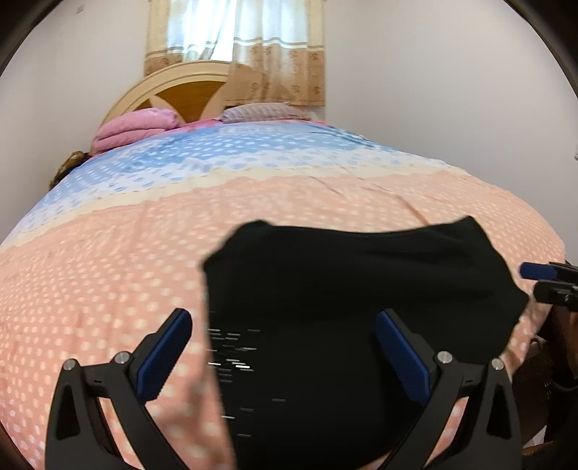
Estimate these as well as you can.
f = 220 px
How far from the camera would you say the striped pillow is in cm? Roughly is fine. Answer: 136 cm.
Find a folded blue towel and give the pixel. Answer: Not visible.
